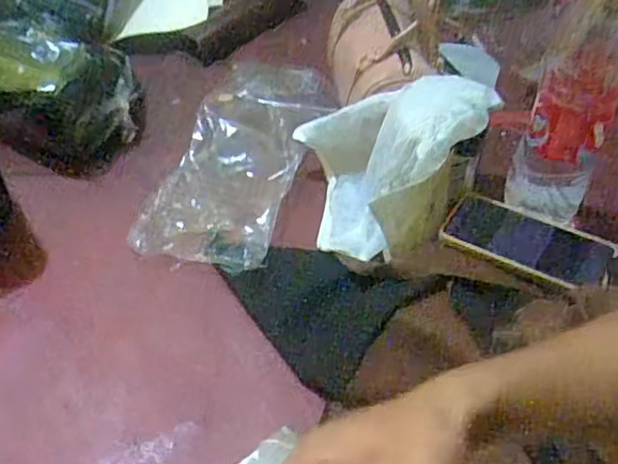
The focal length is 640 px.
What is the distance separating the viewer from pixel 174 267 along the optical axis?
75.4 centimetres

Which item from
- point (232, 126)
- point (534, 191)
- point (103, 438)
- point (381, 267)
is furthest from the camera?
point (232, 126)

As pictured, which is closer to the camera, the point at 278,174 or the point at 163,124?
the point at 278,174

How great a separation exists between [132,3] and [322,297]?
733mm

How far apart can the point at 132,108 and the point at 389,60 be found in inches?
14.70

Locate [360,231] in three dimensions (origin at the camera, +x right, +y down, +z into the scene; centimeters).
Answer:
(6.2, -0.1, 76.9)

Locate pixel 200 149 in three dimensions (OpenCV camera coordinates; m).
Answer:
(-0.150, -0.114, 0.887)

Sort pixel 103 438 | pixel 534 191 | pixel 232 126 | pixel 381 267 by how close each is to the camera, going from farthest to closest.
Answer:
pixel 232 126 → pixel 534 191 → pixel 381 267 → pixel 103 438

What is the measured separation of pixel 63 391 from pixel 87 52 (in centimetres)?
45.7

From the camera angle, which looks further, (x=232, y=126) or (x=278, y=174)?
(x=232, y=126)

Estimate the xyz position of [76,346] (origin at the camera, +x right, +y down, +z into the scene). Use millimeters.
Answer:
(-257, 127, 709)

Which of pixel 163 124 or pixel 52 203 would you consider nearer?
pixel 52 203

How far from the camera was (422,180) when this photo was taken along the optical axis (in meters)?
0.672

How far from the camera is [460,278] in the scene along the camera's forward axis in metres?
0.645

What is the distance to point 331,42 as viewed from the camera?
910mm

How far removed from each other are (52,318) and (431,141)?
468 millimetres

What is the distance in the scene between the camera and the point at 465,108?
0.688m

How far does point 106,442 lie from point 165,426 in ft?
0.190

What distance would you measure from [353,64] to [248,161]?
210 mm

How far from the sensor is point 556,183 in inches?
31.19

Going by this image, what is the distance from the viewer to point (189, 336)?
698 millimetres

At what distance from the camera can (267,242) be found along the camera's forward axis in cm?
75.0

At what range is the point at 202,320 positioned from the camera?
0.706m
